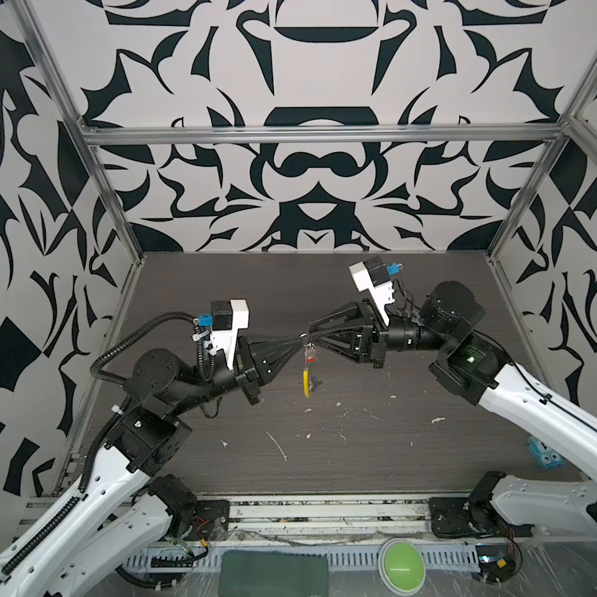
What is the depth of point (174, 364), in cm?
45.7
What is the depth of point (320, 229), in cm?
121.1
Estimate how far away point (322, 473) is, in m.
0.822
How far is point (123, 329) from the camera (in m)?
1.085
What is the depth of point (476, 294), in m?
0.496
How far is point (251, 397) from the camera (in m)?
0.515
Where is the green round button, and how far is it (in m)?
(401, 559), 0.692 m
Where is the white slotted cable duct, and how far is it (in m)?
(445, 556), 0.720 m
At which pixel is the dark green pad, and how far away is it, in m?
(268, 568), 0.702 m
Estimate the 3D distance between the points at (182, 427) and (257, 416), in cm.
41.1
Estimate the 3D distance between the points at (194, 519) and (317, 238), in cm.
83.9
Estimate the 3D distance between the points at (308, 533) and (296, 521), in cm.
3.4
